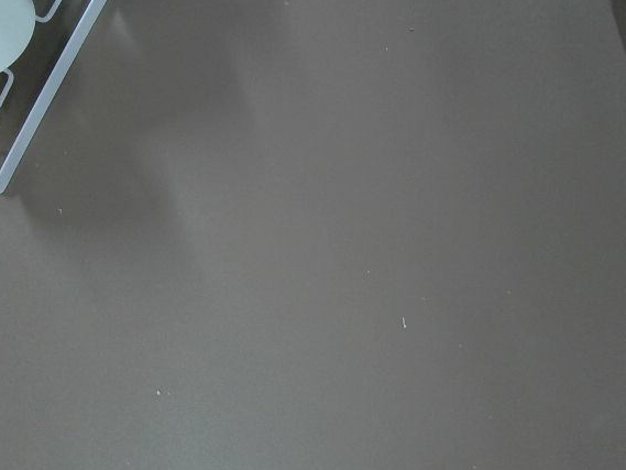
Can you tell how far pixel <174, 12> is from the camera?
368 mm

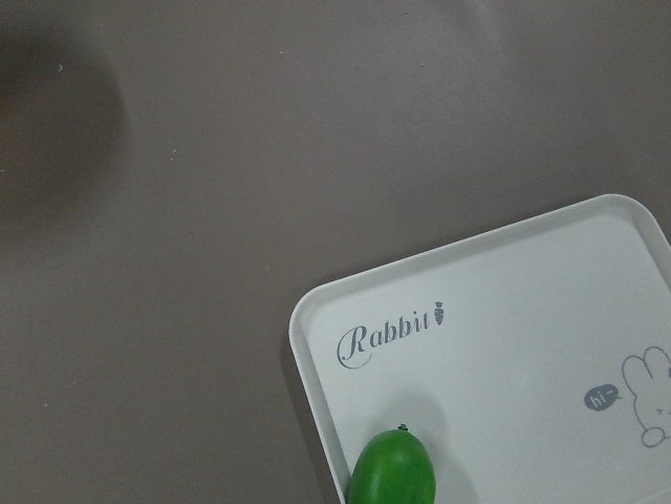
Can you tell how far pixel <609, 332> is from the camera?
370 mm

